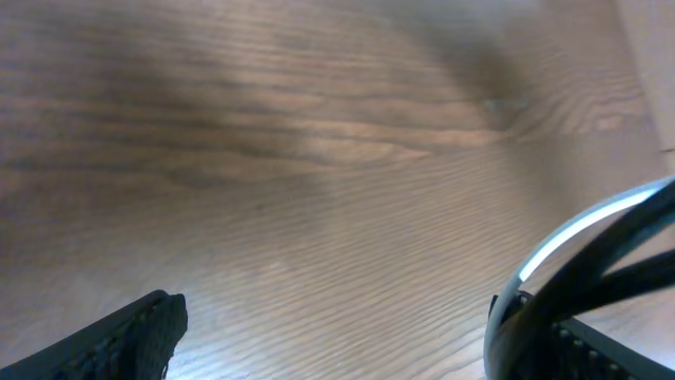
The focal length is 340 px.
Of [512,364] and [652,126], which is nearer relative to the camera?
[512,364]

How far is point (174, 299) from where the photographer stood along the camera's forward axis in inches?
3.46

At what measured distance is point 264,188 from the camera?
212 mm

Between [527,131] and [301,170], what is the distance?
11.76 inches

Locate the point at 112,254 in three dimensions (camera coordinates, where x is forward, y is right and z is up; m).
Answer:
(0.165, -0.111, -0.031)

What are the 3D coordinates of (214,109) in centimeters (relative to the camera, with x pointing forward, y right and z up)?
(20.5, -7.5, 4.9)

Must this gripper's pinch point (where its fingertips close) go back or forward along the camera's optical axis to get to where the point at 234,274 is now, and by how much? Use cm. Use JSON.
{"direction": "forward", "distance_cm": 9.8}

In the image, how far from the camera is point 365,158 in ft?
0.850

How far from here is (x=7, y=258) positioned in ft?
0.477

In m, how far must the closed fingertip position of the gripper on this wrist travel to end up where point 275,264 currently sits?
0.119

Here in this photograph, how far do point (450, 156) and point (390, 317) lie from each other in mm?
153

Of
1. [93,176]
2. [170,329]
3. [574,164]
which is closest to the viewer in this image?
[170,329]

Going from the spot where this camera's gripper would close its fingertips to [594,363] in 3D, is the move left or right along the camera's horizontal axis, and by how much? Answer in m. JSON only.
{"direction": "right", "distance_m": 0.046}

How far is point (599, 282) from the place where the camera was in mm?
68

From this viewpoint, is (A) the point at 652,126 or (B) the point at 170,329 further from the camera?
(A) the point at 652,126

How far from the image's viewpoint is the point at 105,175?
170 millimetres

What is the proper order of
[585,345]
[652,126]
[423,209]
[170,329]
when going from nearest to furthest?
[585,345] → [170,329] → [423,209] → [652,126]

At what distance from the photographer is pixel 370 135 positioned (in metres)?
0.266

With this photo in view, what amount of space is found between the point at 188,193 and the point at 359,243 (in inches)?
4.59

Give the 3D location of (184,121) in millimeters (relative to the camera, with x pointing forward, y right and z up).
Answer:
(194, -89, 39)

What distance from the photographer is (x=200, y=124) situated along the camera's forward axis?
199 millimetres

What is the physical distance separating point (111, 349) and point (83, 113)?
0.496ft

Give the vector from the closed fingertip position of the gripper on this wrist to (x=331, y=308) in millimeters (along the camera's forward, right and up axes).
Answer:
(126, -5, -43)

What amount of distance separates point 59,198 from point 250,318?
0.365 ft

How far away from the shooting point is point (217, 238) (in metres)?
0.192

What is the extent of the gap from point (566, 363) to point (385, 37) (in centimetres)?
28.5

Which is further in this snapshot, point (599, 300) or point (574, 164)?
point (574, 164)
